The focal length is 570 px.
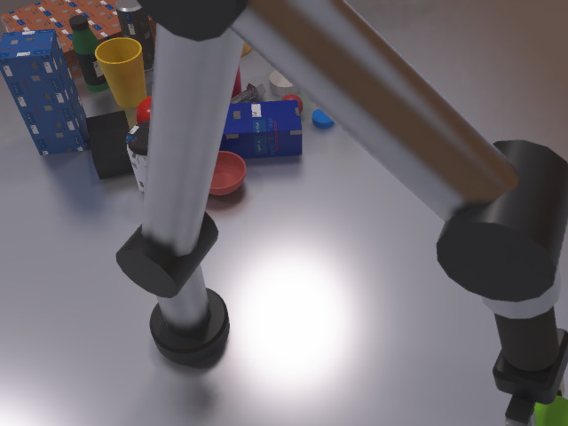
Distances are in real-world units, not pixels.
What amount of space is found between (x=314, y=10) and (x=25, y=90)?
702 mm

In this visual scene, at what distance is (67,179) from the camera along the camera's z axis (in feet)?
3.111

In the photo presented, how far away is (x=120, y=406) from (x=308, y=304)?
0.875 ft

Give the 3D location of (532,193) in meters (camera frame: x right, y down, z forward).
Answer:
(0.154, -0.012, 0.349)

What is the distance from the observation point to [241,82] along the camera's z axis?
111.0 centimetres

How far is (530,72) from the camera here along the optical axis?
44.17 inches

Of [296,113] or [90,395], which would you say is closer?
[90,395]

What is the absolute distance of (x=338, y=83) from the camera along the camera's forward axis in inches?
13.01

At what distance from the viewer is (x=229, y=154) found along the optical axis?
3.067ft

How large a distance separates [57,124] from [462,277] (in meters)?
0.764

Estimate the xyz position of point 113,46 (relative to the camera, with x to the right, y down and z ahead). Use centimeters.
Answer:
(-30.1, -29.4, 103.3)

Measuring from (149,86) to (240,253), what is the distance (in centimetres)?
44.1

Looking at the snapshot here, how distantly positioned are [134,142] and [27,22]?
0.498m

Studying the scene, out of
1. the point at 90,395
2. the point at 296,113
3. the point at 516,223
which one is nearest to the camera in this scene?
the point at 516,223

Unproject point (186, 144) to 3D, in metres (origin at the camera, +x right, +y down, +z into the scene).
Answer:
(-0.073, -0.052, 0.438)

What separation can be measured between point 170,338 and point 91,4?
0.788m

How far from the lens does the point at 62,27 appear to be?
3.722ft

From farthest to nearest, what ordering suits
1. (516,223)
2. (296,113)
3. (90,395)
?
(296,113) > (90,395) > (516,223)

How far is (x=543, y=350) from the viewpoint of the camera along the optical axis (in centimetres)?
43.3

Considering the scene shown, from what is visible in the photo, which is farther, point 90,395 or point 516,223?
point 90,395

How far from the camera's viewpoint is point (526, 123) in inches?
40.21

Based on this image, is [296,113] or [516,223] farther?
[296,113]

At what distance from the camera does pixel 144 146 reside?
834mm
